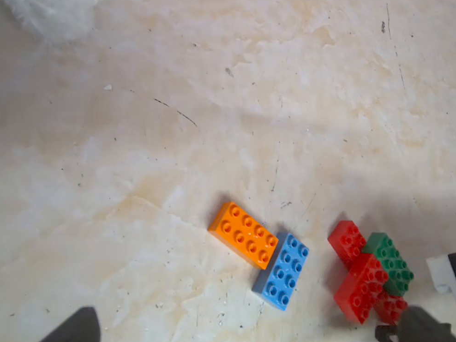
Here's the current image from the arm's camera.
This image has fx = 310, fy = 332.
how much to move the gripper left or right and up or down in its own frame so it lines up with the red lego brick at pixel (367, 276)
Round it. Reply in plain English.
The in-plane displacement from the gripper axis to the red lego brick at pixel (367, 276) amounts to 0.13m to the right and 0.18m down.

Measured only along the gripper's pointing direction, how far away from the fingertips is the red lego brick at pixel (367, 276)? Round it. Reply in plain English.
0.18m from the fingertips.

